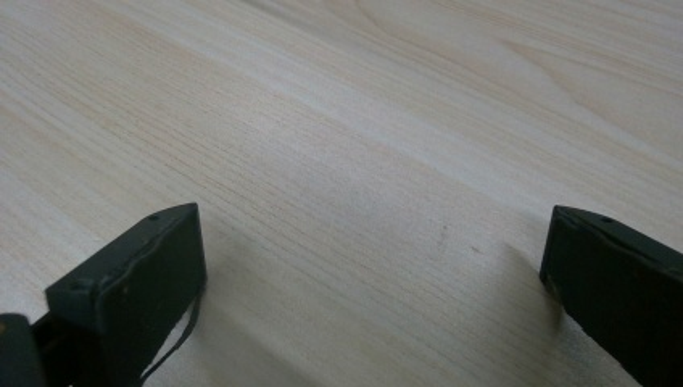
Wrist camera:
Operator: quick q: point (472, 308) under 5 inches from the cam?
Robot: Yes
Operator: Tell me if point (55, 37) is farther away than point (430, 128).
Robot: Yes
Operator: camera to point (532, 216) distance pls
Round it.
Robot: 4 inches
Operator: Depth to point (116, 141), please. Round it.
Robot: 5 inches
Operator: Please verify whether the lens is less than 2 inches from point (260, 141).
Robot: No
